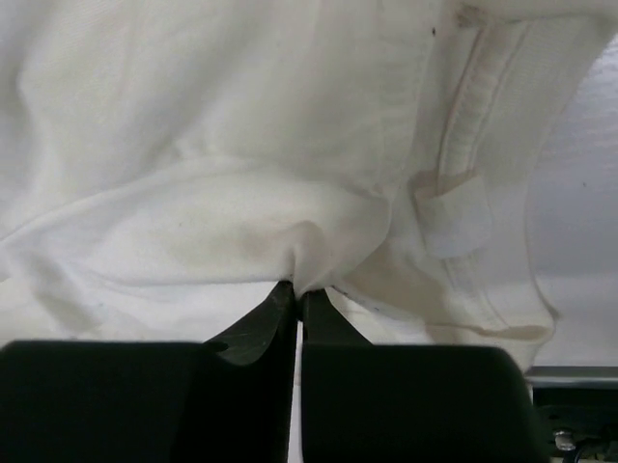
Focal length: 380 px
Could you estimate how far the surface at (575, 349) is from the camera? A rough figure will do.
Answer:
Roughly 0.18 m from the viewpoint.
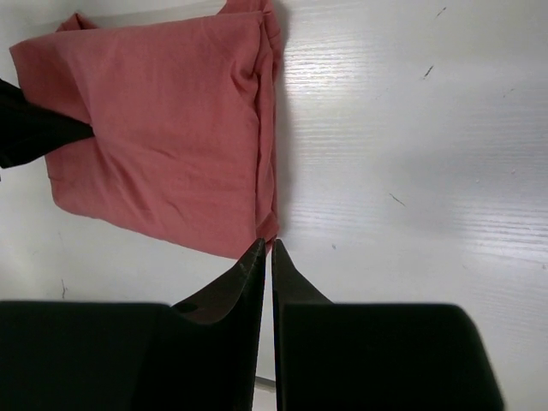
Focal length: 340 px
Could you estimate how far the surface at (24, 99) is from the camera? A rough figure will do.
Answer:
Roughly 0.31 m from the viewpoint.
